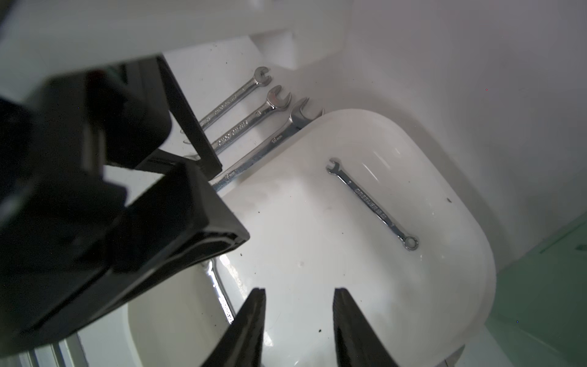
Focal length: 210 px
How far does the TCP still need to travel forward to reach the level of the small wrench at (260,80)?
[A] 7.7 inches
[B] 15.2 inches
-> A
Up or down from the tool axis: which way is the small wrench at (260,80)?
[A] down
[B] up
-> B
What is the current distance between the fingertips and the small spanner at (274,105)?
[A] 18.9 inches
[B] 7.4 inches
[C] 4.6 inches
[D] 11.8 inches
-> B
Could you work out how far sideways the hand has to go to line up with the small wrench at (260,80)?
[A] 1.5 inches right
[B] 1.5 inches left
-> B
